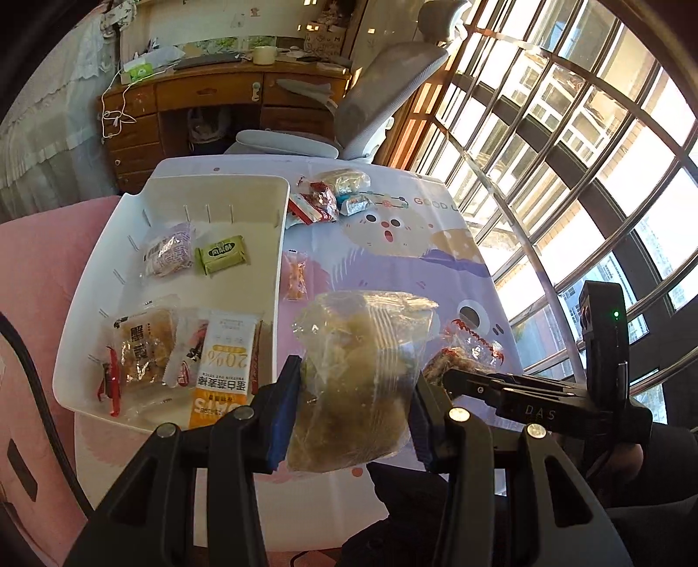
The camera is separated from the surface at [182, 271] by 0.32 m.
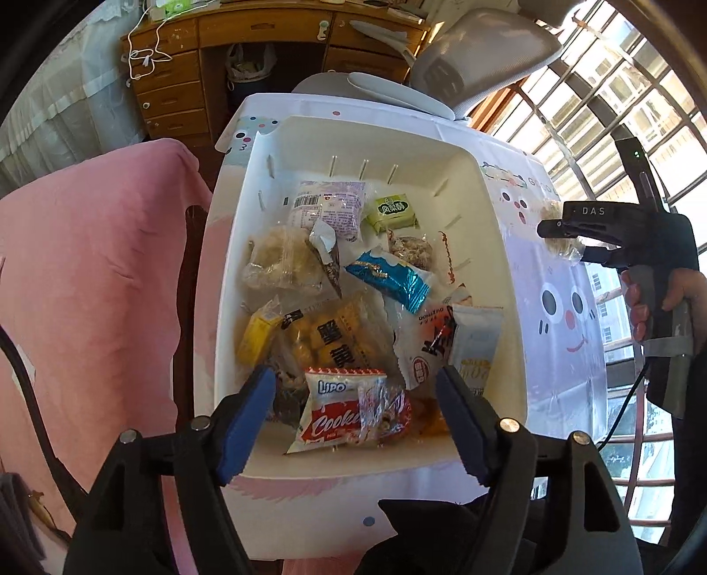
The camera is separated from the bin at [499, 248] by 0.24 m.
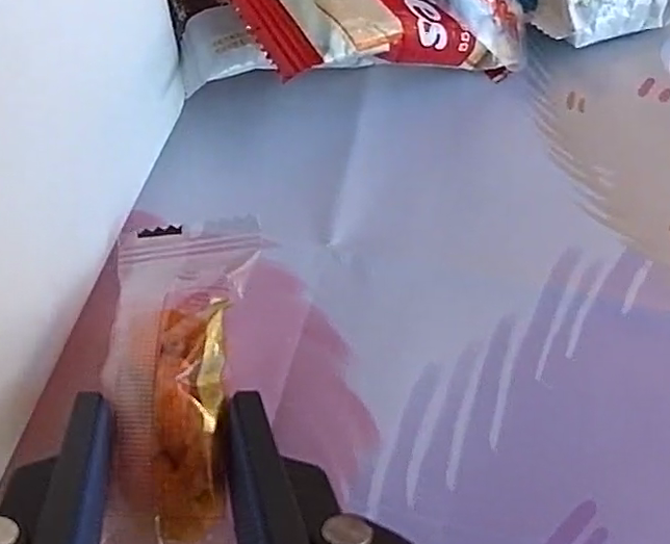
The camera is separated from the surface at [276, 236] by 0.15 m.
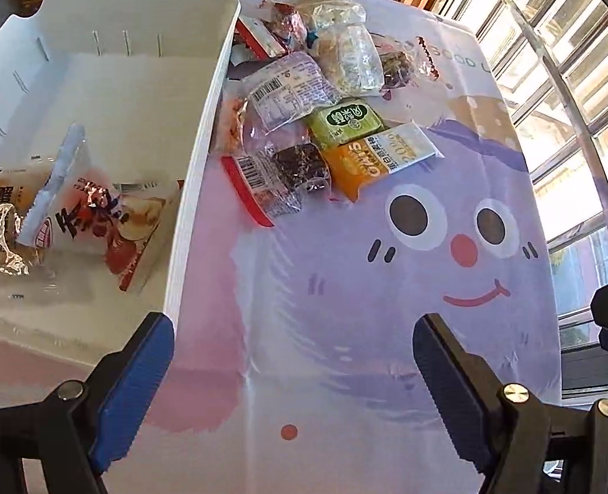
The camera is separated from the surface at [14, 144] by 0.26 m.
